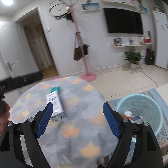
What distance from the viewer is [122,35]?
1.459 metres

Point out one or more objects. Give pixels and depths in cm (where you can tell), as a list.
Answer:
- white box (56, 105): 26.7 cm
- light blue basket (156, 103)
- orange-capped bottle (127, 114): 39.4 cm
- potted plant (133, 58): 151.3 cm
- pink coat stand (88, 76): 179.2 cm
- round table (79, 140): 18.8 cm

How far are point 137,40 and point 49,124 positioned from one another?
2362mm

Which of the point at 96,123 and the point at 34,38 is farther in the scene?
the point at 34,38

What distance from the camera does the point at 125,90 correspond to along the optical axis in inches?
49.54

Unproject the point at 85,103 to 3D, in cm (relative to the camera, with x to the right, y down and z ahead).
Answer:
(0.7, 7.5, 29.5)

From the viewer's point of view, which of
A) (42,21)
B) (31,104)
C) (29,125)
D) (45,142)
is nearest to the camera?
(29,125)

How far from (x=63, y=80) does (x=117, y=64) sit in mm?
1800

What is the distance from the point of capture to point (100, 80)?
1628 millimetres

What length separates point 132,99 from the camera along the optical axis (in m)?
0.380

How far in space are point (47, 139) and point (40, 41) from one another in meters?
3.421

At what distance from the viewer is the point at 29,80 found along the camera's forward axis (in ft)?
0.332

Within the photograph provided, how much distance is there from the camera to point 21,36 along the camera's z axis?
4.454 feet

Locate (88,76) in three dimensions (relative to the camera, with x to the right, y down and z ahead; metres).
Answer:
(0.093, -0.175, 1.808)

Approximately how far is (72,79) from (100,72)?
154.6 cm

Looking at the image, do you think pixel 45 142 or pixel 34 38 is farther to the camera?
pixel 34 38

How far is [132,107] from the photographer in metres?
0.408

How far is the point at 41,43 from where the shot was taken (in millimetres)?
2580
